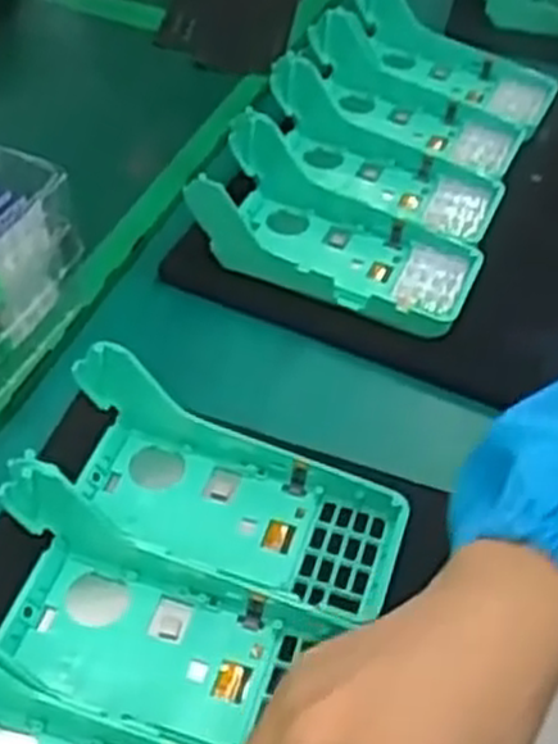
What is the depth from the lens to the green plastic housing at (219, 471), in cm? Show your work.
Edges: (73, 377), (399, 551)
Actual span parallel to the image plane: about 17.0 cm
Span in the image = sqrt((399 - 73)^2 + (551 - 377)^2) = 370 px
Focal length: about 970 px
Depth = focal length * actual span / span in the image = 970 * 17.0 / 370 = 44.6 cm
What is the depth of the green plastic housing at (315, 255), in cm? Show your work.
Edges: (185, 202), (474, 282)
Actual span parallel to the image plane: about 18.1 cm
Span in the image = sqrt((474 - 185)^2 + (282 - 202)^2) = 300 px
Depth = focal length * actual span / span in the image = 970 * 18.1 / 300 = 58.5 cm
